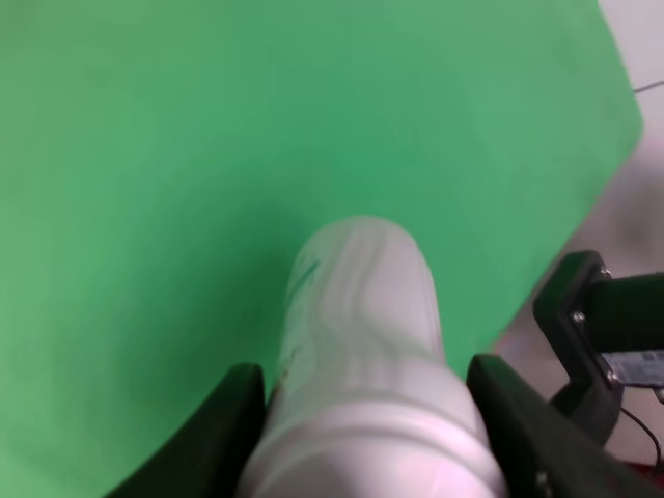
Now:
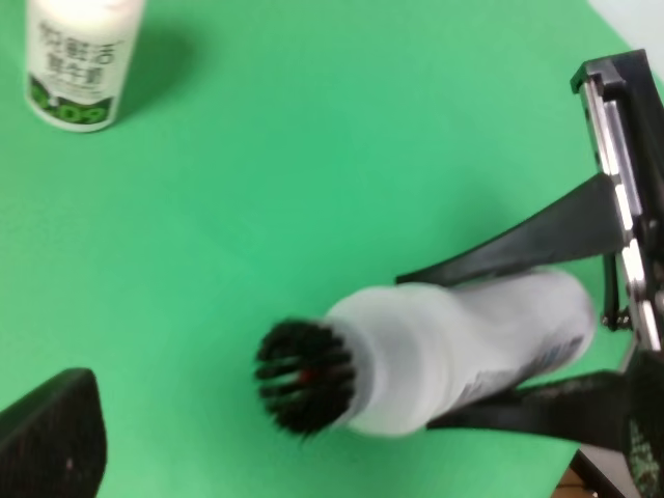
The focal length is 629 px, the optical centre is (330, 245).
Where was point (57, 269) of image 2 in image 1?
[70, 73]
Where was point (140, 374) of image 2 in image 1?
[136, 195]
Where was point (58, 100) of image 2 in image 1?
out of view
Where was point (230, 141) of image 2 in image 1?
out of view
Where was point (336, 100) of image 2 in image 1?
out of view
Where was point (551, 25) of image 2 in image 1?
out of view
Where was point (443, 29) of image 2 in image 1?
out of view
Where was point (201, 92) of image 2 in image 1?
out of view
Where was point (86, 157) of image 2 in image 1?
out of view
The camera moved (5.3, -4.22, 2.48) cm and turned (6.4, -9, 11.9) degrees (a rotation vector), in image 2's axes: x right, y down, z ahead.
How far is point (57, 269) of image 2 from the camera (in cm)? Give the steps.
Match in image 1: (70, 73)
Lens distortion: small
With the camera's turn undone = (70, 73) rotated by (-6.4, 9, -11.9) degrees = (162, 196)
Disparity in x = 162 − 57 = 105 px
Pixels from centre = 162 − 330 = -168 px
Depth = (focal length × move right − pixels from centre × move ahead) / disparity = (629 × 5.3 − (-168) × 2.48) / 105 = (3333.7 − (-416.64)) / 105 = 3750.34 / 105 = 35.7 cm
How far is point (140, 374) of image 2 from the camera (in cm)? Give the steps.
Match in image 1: (136, 195)
Lens distortion: small
With the camera's turn undone = (136, 195) rotated by (-6.4, 9, -11.9) degrees = (241, 295)
Disparity in x = 241 − 140 = 101 px
Pixels from centre = 241 − 330 = -89 px
Depth = (focal length × move right − pixels from centre × move ahead) / disparity = (629 × 5.3 − (-89) × 2.48) / 101 = (3333.7 − (-220.72)) / 101 = 3554.42 / 101 = 35.2 cm
